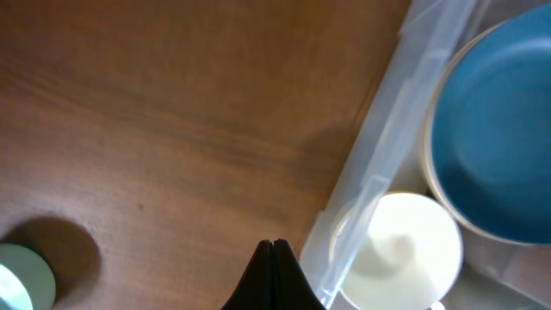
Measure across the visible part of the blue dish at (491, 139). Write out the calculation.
True span ~ 17.4 cm
Edge pixels: (490, 32), (490, 234)
Span in the image = 234 - 32 = 202 px
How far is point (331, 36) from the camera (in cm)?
28.6
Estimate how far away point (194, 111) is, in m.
0.292
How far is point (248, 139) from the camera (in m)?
0.297
